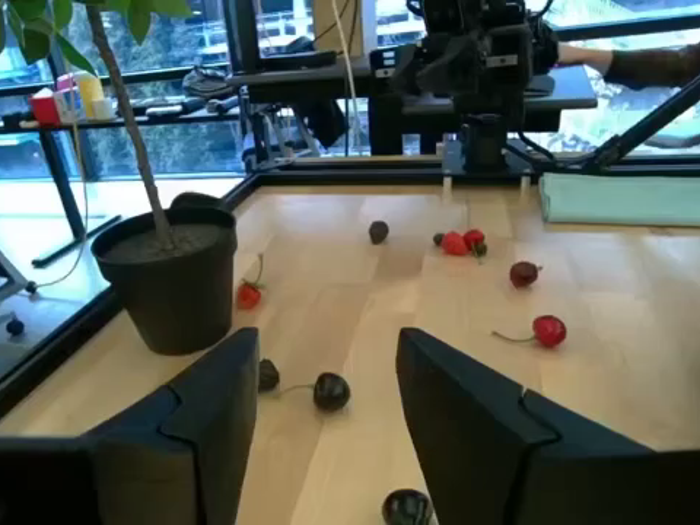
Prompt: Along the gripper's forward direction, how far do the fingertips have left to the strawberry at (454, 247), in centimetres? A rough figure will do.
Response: Something like 39 cm.

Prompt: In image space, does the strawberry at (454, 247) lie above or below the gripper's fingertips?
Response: In the frame, the strawberry at (454, 247) is above the gripper's fingertips.

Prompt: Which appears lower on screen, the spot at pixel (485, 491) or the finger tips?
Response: The spot at pixel (485, 491) is lower in the picture.

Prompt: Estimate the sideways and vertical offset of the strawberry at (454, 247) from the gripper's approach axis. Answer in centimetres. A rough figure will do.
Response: The gripper should go 17 cm to the right and 10 cm down.

